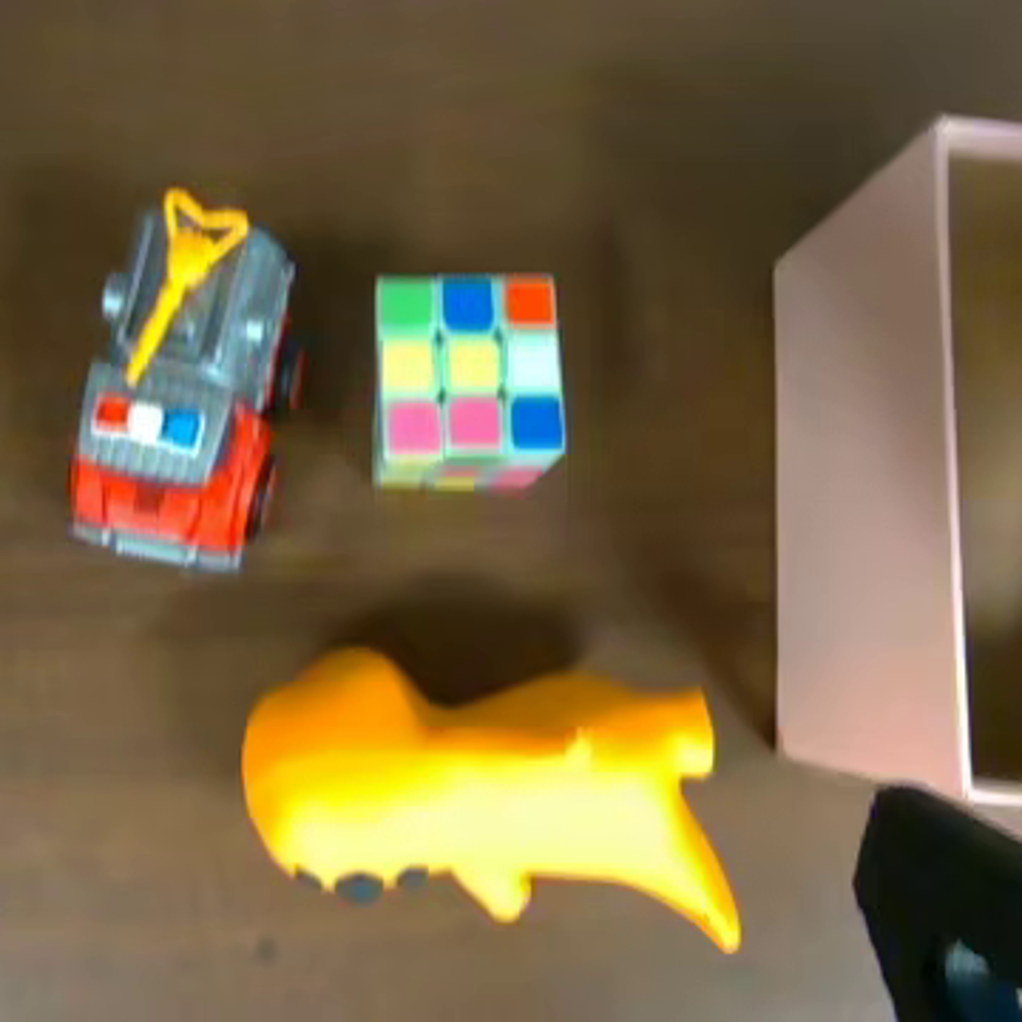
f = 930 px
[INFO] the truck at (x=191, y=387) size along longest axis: 0.11 m.
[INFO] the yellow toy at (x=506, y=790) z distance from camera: 0.26 m.
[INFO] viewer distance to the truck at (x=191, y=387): 0.26 m.
